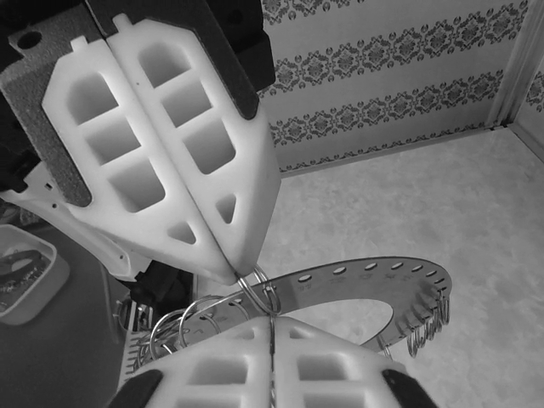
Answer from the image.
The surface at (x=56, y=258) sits 65 cm from the camera.
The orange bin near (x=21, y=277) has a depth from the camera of 70 cm.
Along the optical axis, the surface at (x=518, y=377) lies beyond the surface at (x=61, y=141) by 36 cm.
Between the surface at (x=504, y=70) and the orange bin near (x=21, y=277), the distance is 111 cm.
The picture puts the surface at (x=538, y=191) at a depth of 61 cm.
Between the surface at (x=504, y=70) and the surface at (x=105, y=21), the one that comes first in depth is the surface at (x=105, y=21).
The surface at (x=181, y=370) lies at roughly 6 cm from the camera.
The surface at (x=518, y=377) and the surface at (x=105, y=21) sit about 58 cm from each other.
